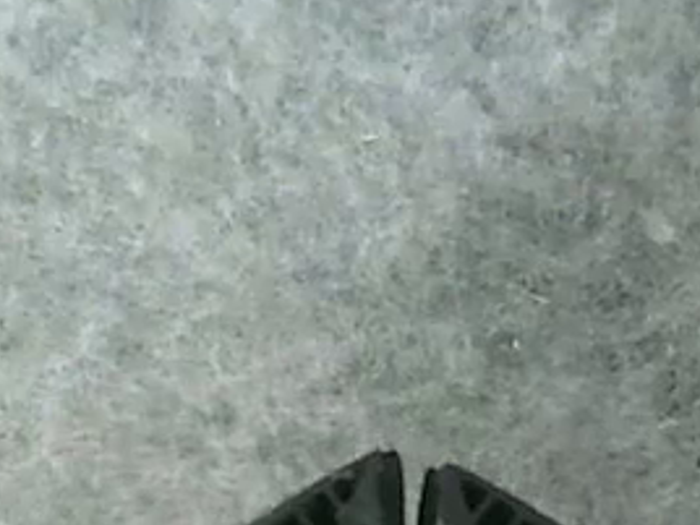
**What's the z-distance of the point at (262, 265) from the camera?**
Roughly 153 millimetres

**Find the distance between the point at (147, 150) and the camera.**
Roughly 154 millimetres

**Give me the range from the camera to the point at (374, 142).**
Roughly 153 millimetres

